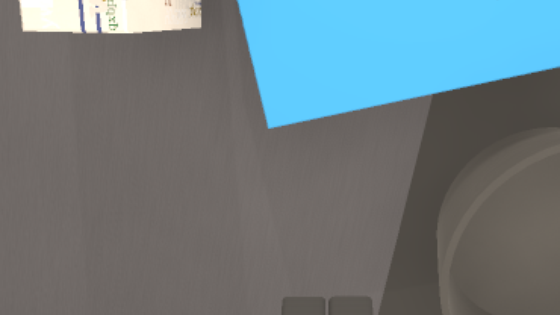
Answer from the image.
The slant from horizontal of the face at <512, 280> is 0 degrees.
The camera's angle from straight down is 14 degrees.
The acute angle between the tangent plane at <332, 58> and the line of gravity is 90 degrees.
